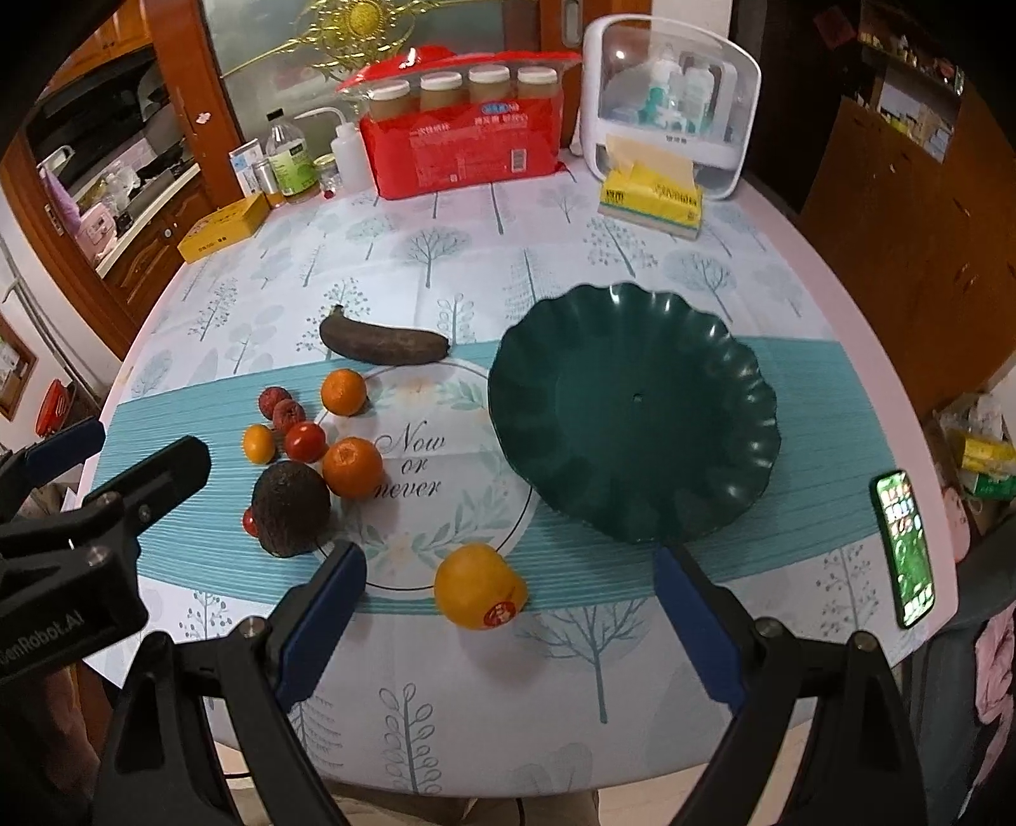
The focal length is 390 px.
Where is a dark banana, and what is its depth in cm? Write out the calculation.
Position in the image: (384, 344)
Opposite edges: (376, 365), (387, 326)
Apparent size = sqrt((387 - 376)^2 + (365 - 326)^2) = 41 px
True size ≈ 3.5 cm
Distance = focal length * true size / apparent size = 390 * 3.5 / 41 = 33.3 cm
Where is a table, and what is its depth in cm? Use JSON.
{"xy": [794, 305], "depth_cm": 36.2}
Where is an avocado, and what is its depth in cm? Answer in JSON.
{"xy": [291, 509], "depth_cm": 22.2}
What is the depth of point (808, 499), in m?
0.254
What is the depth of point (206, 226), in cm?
47.2
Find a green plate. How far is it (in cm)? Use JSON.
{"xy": [635, 413], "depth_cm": 29.2}
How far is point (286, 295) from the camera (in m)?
0.398
